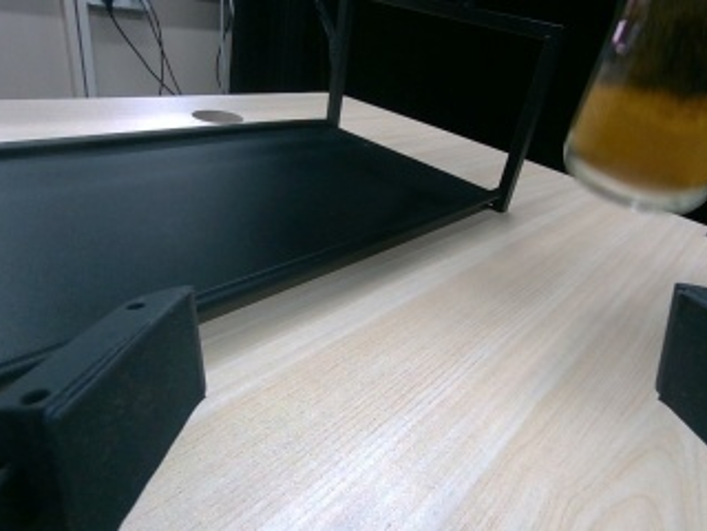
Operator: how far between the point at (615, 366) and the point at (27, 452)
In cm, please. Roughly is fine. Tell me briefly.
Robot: They're about 26 cm apart.
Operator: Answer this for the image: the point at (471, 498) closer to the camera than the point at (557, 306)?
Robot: Yes
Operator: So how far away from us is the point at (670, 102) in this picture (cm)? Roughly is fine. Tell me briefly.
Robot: Somewhere near 17 cm.
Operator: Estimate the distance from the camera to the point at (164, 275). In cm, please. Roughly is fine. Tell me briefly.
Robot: About 25 cm.
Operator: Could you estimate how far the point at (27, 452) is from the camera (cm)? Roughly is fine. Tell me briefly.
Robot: 6 cm or so.
